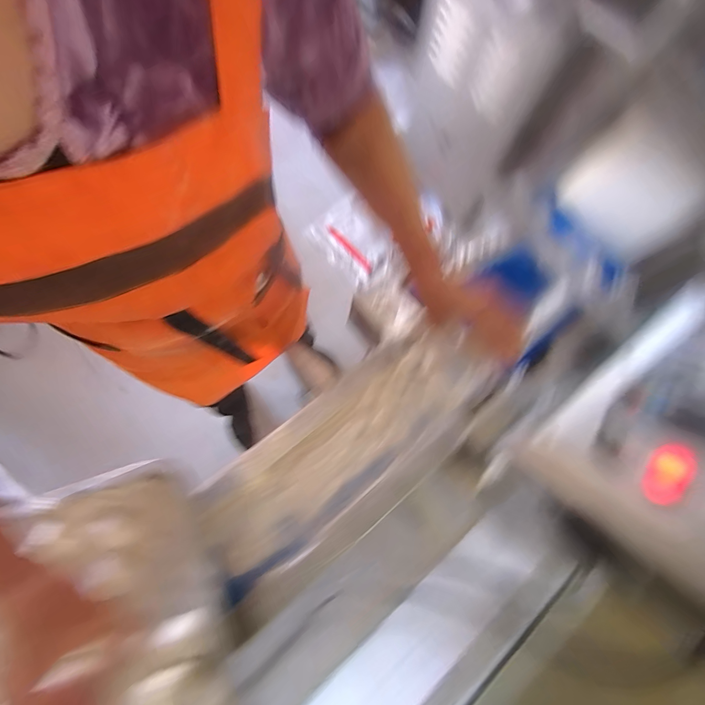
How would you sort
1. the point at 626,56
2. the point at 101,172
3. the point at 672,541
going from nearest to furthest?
the point at 101,172 < the point at 672,541 < the point at 626,56

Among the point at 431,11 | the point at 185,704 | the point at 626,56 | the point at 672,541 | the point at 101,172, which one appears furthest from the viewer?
the point at 431,11

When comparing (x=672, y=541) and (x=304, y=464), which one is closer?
(x=672, y=541)

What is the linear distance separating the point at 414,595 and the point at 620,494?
0.456 m

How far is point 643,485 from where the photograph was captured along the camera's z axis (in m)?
0.302

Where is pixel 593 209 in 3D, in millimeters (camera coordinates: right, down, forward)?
(460, -271, 641)

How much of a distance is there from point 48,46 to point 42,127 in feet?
0.106

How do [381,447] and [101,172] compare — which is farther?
[381,447]

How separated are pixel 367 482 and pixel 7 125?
1.371ft

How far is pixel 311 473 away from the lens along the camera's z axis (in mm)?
409

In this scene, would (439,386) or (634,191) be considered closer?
(439,386)

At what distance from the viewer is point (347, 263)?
4.321 ft

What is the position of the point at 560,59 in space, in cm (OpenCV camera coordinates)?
(41.2, -58.1, 66.7)

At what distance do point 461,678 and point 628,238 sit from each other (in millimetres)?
783

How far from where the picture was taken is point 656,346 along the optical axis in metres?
0.384

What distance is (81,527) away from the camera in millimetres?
331

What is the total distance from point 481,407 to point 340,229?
1155 millimetres

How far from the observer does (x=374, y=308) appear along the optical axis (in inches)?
20.06

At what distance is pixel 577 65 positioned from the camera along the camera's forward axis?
2.058 feet

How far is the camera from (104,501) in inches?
13.87

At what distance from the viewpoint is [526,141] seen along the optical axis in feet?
2.679

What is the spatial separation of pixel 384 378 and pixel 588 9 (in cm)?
74.0

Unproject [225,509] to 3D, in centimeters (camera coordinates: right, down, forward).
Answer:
(-13.7, 17.0, 36.1)
